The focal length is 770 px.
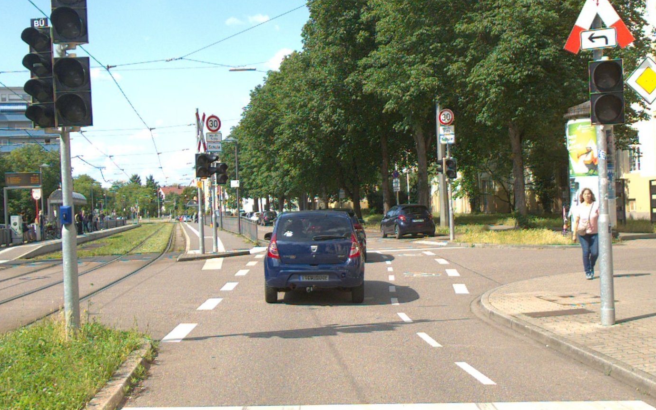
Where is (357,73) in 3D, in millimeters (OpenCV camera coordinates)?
(1502, -6322, 38675)

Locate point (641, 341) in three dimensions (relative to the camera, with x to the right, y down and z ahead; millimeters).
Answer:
(3362, 1388, 8237)

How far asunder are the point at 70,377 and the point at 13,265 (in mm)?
21150

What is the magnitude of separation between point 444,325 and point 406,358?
8.18 feet

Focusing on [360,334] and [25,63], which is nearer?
[25,63]

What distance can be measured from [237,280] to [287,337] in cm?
782

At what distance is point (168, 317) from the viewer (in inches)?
445

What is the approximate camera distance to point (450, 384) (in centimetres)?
685

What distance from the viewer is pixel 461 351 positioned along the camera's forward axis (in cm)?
859

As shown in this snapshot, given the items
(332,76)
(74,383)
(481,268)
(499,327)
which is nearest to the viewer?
(74,383)

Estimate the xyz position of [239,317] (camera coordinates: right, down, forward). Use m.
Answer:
(-1.30, 1.57, 11.20)

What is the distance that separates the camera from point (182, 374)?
7.41m

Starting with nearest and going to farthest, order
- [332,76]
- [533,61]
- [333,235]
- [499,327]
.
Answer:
[499,327], [333,235], [533,61], [332,76]

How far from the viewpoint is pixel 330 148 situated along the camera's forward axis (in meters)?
49.0

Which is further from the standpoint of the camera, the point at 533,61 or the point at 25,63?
the point at 533,61

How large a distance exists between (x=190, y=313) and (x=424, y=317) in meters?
3.54

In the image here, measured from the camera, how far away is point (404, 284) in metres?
15.7

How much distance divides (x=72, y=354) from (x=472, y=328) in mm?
5120

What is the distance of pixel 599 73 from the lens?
3033 centimetres

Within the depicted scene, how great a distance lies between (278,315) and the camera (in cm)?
1136

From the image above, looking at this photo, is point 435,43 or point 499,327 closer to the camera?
point 499,327

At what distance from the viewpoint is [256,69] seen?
123 feet

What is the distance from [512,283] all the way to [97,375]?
999 cm
